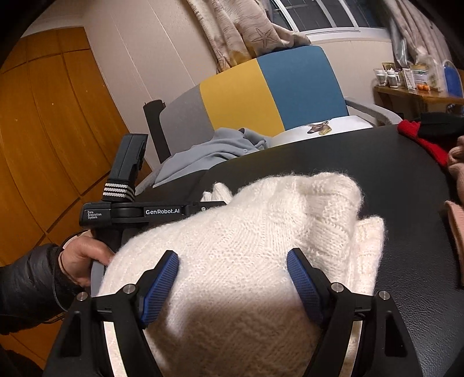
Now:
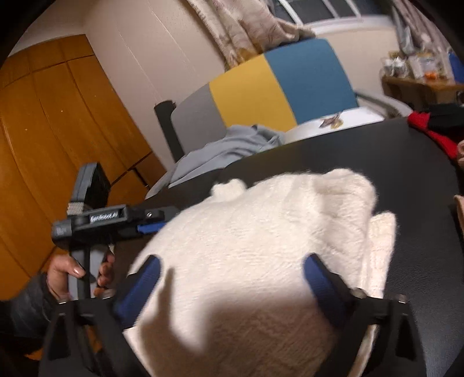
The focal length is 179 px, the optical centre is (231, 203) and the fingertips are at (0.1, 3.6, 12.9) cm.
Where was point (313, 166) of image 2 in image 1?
[299, 170]
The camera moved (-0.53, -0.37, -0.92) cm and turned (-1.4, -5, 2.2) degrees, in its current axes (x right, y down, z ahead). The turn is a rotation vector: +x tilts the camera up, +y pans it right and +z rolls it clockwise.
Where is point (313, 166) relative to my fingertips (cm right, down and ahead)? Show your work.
Match in image 1: (299, 170)
Lens distortion: small
Without the rotation = (299, 170) rotated by (1.4, 5, -2.2) degrees = (316, 161)
Disparity in y = 161 − 166 = -5 px, too small to triangulate
Estimated depth ≈ 28.2 cm
Right of the camera ≈ 14.2 cm
Down from the camera ≈ -6.5 cm
From the fingertips = (right, down, depth) − fingertips = (14.2, -6.5, 28.2) − (0.1, 3.6, 12.9) = (14.1, -10.1, 15.3) cm
Between the fingers? no
